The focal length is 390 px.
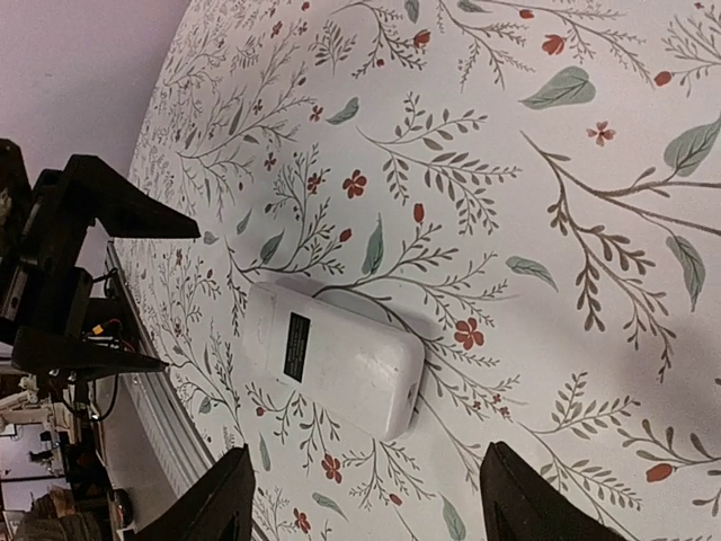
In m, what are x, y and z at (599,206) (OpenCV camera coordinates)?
(0.091, -0.024, 0.128)

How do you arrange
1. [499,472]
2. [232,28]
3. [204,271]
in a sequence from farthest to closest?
[232,28] > [204,271] > [499,472]

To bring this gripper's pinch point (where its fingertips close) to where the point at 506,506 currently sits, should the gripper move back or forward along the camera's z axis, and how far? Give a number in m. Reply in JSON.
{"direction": "back", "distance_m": 0.018}

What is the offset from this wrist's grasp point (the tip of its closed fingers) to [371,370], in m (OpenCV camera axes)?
(0.003, -0.006, 0.081)

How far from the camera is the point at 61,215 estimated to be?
0.163m

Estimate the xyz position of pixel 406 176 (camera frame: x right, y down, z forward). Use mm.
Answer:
(22, -47, 191)

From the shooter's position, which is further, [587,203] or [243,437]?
[243,437]

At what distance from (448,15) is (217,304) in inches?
10.87

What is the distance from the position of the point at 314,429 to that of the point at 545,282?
0.531 feet

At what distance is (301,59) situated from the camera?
10.30 inches

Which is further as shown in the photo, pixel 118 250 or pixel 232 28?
pixel 118 250

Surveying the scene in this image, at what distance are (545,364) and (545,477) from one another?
4.9 cm

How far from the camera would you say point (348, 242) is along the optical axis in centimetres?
21.4

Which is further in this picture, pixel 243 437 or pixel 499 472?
pixel 243 437

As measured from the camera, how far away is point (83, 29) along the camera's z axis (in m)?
0.454

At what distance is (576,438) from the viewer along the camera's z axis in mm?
126

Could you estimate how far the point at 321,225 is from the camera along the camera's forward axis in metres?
0.231

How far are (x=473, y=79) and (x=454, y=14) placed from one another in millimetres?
48

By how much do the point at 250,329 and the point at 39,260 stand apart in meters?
0.139

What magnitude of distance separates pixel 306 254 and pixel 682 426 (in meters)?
0.216

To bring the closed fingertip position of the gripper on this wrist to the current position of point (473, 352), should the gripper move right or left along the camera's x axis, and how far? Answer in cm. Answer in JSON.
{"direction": "right", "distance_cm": 4.7}

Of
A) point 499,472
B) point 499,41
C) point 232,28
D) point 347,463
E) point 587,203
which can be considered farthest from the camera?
point 232,28

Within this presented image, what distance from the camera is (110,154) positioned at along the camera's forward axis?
1.926 feet

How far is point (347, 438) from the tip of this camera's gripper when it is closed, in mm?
121

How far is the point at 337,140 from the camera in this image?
0.227m

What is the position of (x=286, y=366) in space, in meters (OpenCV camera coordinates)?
(-0.044, 0.057, 0.215)

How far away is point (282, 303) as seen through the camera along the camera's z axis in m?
0.221
